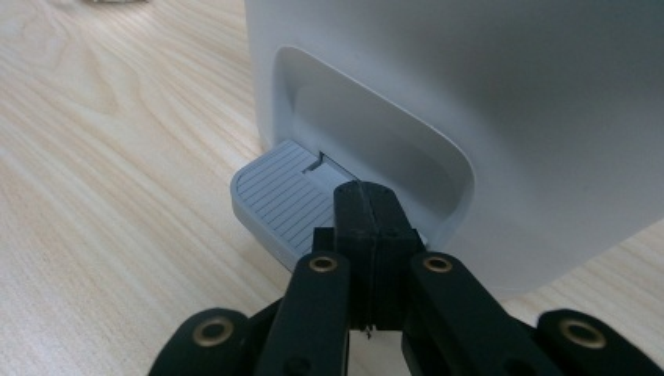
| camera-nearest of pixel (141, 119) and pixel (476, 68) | pixel (476, 68) |
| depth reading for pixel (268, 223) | 109 mm |
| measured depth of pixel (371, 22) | 77 mm |
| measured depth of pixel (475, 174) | 81 mm |
